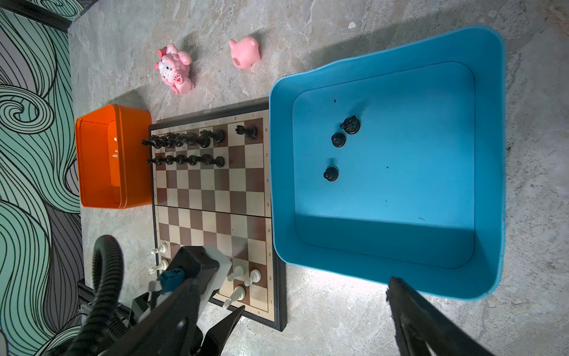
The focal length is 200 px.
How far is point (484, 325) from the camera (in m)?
0.18
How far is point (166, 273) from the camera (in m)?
0.16
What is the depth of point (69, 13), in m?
0.56
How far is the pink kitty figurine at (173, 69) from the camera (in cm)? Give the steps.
True size ≈ 5.8 cm
Edges: (161, 78), (191, 58)
Size in the image = √((191 − 161)² + (78 − 58)²) = 36 px
Distance from the camera = focal length × true size / size in the image = 200 × 5.8 / 36 = 32.2 cm
